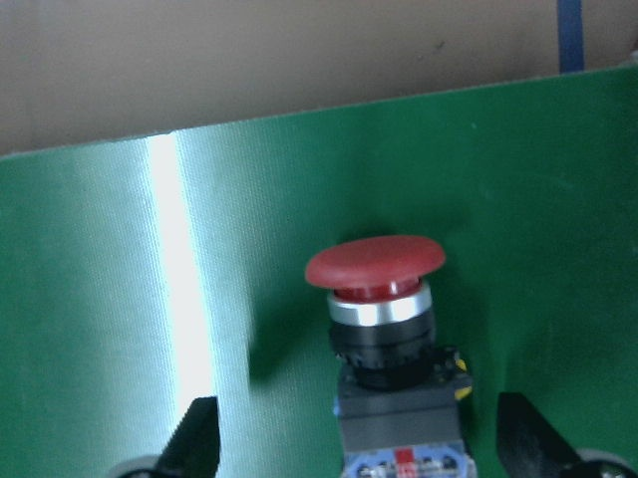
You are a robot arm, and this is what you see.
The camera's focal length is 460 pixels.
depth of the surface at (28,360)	0.172 meters
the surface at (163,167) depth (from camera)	0.157 meters
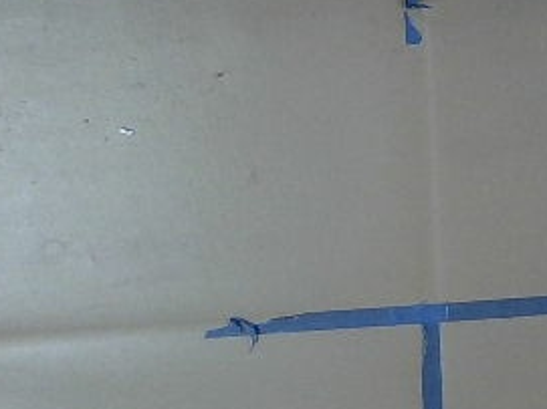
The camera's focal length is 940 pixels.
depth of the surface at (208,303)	0.483 meters
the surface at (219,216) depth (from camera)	0.467 meters
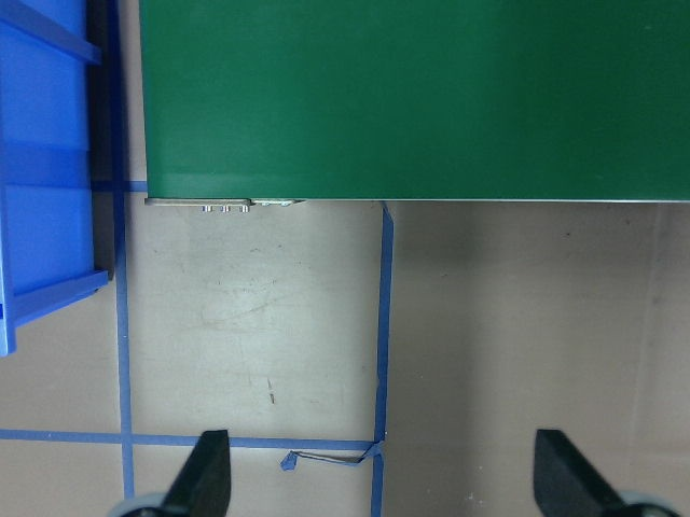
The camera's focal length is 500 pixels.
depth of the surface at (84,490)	0.484 meters
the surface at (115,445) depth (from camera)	0.477 meters
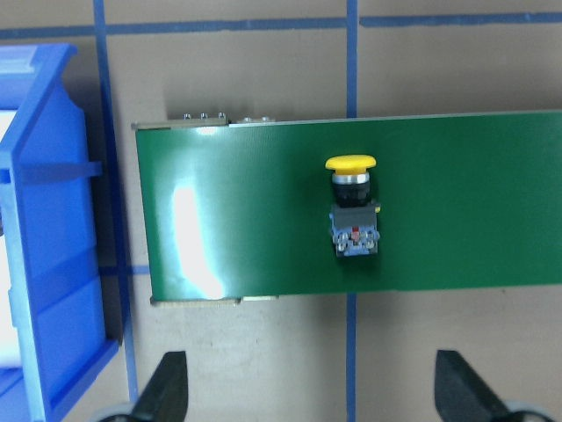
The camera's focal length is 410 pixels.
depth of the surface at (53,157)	0.334 meters
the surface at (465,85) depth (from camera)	0.394 meters
